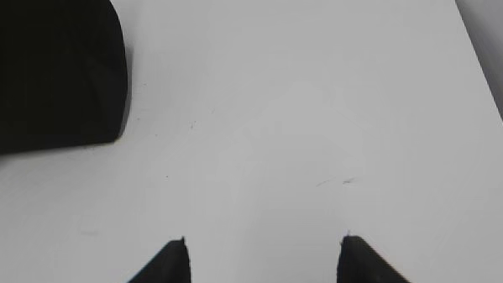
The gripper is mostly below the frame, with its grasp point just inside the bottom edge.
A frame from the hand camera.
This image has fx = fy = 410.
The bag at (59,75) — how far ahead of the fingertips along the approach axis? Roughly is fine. 25 cm
